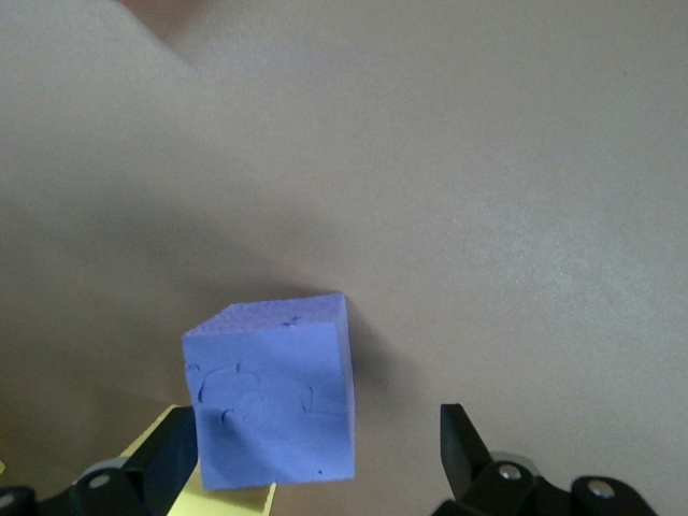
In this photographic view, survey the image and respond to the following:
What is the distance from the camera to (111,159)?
208 millimetres

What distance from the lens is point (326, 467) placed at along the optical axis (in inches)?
6.09

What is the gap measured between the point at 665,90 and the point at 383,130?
0.14 m

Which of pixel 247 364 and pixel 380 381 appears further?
pixel 380 381

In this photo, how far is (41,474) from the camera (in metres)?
0.22

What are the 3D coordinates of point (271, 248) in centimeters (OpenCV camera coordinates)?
(-3.8, -0.5, 20.9)

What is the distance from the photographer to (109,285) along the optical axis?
0.21 meters

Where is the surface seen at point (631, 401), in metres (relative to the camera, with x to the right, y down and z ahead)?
(0.144, 0.072, 0.208)

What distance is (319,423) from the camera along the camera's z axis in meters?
0.15

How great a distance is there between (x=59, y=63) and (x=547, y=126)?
0.24 metres

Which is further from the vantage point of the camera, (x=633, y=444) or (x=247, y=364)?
(x=633, y=444)

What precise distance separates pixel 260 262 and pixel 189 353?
0.218 ft

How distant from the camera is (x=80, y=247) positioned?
0.21 meters

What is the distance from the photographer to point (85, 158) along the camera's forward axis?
0.21 m

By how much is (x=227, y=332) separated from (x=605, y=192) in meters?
0.19

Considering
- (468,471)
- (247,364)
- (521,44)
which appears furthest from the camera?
(521,44)

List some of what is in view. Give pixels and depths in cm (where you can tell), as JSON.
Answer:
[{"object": "yellow block", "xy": [221, 502]}, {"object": "purple block", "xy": [273, 398], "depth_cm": 15.4}]

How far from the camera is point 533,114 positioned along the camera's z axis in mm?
200
